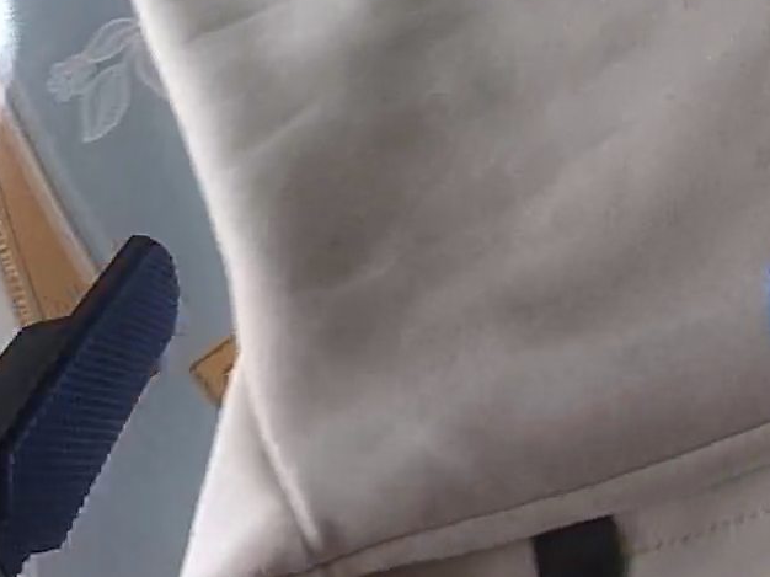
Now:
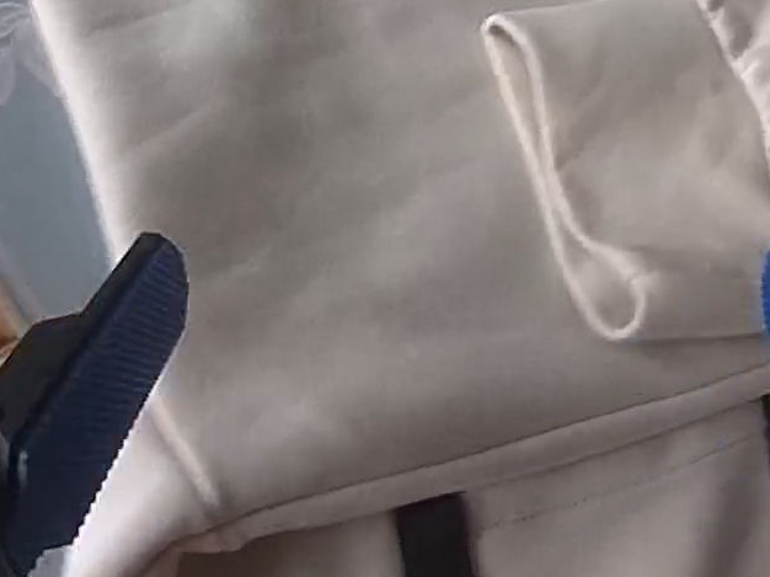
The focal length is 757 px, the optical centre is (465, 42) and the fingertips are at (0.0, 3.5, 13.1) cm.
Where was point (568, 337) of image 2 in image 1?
[735, 328]
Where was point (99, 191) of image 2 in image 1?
[210, 200]
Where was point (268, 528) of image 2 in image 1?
[383, 563]
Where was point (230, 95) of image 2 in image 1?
[347, 85]
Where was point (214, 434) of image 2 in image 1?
[321, 462]
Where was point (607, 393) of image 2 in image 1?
out of view
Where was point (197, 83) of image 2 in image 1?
[309, 76]
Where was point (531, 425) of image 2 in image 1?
[691, 436]
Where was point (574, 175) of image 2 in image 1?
[742, 133]
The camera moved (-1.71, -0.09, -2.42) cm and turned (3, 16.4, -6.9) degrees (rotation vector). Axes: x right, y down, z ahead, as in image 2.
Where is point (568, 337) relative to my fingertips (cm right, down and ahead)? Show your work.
Match in image 1: (735, 328)
Lens distortion: too large to triangulate
Depth: about 16.0 cm
Right of the camera: about 2.3 cm
Down from the camera: about 6.6 cm
From the fingertips = (right, down, depth) - fingertips = (2.3, 6.6, 16.0) - (0.0, 3.5, 13.1) = (2.3, 3.1, 2.9) cm
Between the fingers? no
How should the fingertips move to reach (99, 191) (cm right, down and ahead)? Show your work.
Match in image 1: (210, 200)
Lens distortion: too large to triangulate
Depth: about 15.0 cm
Right of the camera: about -8.0 cm
Down from the camera: about 3.3 cm
From the fingertips = (right, down, depth) - fingertips = (-8.0, 3.3, 15.0) - (0.0, 3.5, 13.1) = (-8.0, -0.2, 1.9) cm
Between the fingers? no
